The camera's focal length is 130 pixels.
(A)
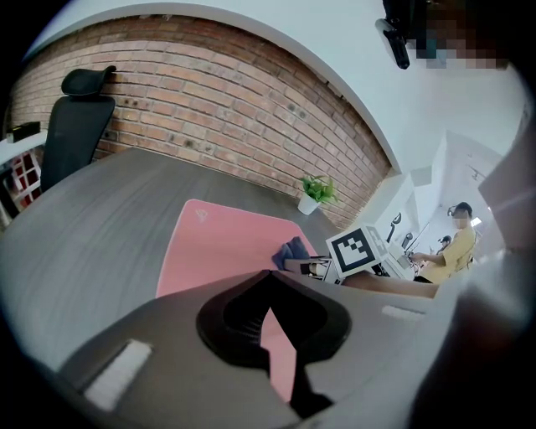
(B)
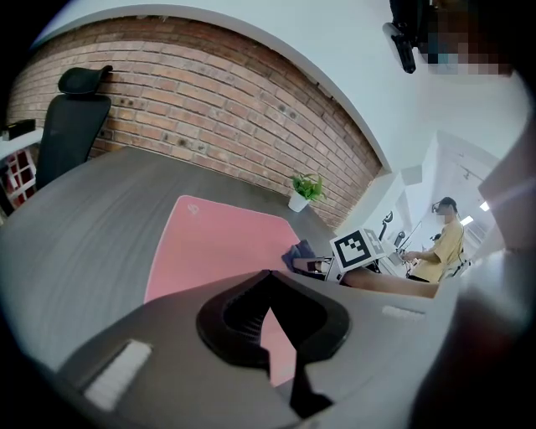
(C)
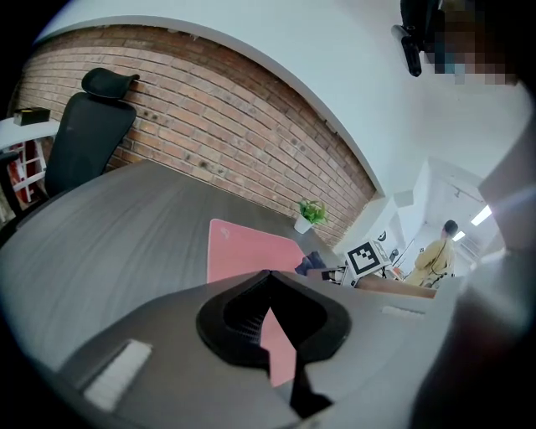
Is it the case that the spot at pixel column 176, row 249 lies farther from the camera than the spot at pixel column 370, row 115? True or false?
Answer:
False.
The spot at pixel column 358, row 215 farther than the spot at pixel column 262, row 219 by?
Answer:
24.6 inches.
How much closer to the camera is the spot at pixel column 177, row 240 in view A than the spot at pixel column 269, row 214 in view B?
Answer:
11.6 inches.
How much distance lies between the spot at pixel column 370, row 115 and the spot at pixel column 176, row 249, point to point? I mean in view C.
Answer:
46.6 inches.
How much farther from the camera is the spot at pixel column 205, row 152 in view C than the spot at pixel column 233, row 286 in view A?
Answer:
19.8 inches.
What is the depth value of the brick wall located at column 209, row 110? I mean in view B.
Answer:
18.1 inches.
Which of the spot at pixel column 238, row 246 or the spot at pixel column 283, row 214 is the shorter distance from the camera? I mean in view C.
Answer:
The spot at pixel column 238, row 246.
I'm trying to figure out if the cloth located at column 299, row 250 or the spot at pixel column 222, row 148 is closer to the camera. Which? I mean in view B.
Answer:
The cloth located at column 299, row 250.
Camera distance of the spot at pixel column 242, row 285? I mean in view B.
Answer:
3.0 inches.
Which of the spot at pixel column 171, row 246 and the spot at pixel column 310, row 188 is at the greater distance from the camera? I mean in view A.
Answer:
The spot at pixel column 310, row 188.
